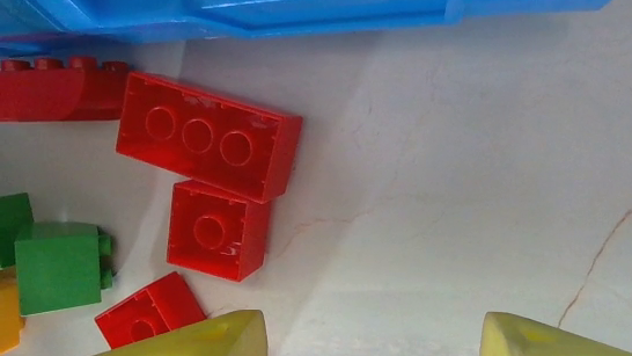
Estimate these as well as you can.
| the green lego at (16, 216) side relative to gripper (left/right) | left |
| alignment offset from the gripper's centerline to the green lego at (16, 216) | 166 millimetres to the left and 41 millimetres down |
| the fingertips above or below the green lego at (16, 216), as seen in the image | below |
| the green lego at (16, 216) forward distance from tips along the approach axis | 108 millimetres |
